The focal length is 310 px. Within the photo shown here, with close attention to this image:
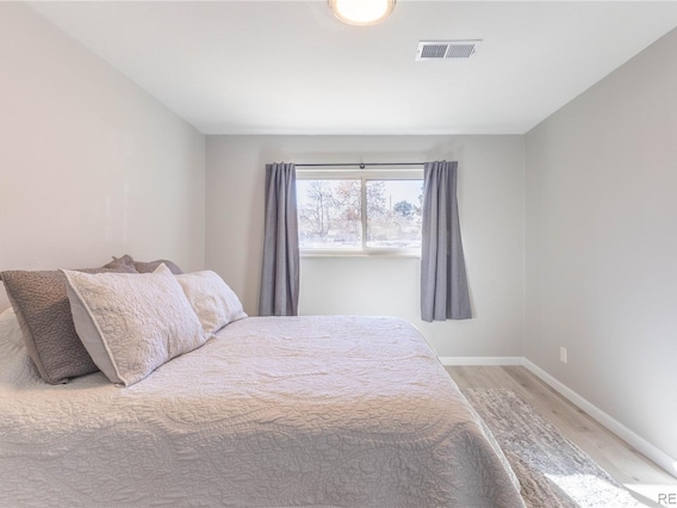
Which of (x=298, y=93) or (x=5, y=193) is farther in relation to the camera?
(x=298, y=93)

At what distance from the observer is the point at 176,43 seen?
1780mm

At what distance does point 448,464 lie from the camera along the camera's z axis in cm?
83

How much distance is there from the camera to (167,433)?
0.91m

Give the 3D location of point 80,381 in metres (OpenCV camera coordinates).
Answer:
(-0.89, 0.44, 1.13)

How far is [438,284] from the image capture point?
3000 mm

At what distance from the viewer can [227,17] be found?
5.15ft

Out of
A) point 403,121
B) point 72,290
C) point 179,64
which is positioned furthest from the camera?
point 403,121

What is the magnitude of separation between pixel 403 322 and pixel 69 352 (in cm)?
158

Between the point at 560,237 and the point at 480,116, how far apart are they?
123 cm

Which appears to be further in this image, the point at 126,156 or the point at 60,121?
the point at 126,156

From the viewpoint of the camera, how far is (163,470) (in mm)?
885

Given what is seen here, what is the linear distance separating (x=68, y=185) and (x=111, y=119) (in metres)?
0.55

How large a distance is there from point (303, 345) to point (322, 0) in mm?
1627

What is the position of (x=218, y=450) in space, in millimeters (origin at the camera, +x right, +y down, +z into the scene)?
(-327, 539, 884)

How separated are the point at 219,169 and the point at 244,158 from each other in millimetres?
281

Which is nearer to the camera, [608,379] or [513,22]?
[513,22]

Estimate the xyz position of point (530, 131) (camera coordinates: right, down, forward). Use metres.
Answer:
(1.87, -1.18, 2.96)

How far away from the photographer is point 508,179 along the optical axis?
3085 mm

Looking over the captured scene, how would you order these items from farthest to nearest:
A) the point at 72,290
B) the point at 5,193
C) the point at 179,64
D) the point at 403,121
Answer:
the point at 403,121 > the point at 179,64 > the point at 5,193 > the point at 72,290

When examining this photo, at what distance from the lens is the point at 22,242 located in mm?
1492

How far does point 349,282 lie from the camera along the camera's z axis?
3.19 metres

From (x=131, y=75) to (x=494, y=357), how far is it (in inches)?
149
